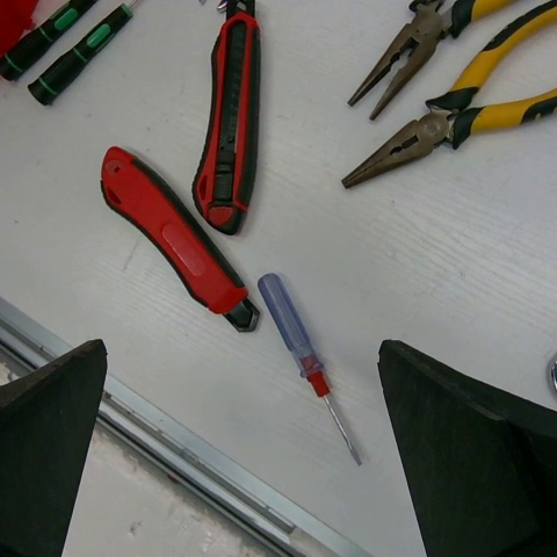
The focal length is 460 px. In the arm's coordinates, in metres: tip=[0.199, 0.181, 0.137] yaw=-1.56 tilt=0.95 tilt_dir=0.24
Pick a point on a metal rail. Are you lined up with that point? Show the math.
Metal rail: pixel (159, 424)
Spot straight below the gripper: (313, 333)
Error right in the picture ≈ -0.112 m
Error up in the picture ≈ -0.064 m
Picture right, in the arm's axes = (cos(yaw), sin(yaw)) = (cos(-1.56), sin(-1.56)) = (0.011, -1.000)
Picture up, in the arm's axes = (-sin(yaw), cos(yaw)) = (1.000, 0.011)
Move = error right * picture right + error up * picture up = -0.112 * (0.011, -1.000) + (-0.064) * (1.000, 0.011) = (-0.065, 0.111) m
Target = tip + move = (0.199, 0.181) + (-0.065, 0.111) = (0.134, 0.292) m
Length of the move = sqrt((-0.065)^2 + 0.111^2) = 0.129 m
Lined up (within 0.02 m)? 0.129 >= 0.02, so no
